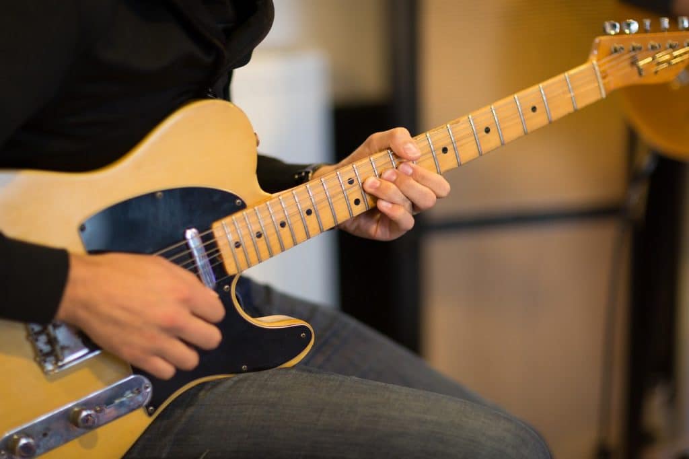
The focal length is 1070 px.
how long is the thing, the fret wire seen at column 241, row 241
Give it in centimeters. 5.6 cm
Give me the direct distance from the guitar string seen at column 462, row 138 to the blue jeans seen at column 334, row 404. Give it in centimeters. 32.6 cm
